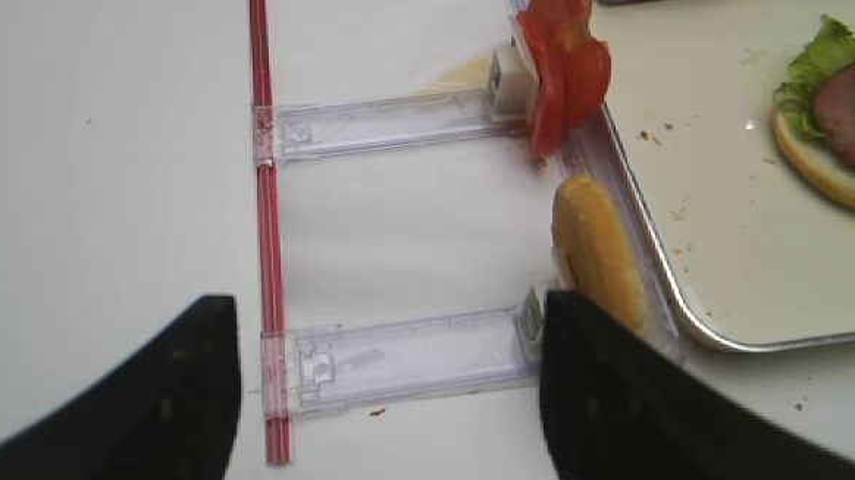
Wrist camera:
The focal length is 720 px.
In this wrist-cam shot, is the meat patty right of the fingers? Yes
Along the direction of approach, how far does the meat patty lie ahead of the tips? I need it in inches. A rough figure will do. 10 inches
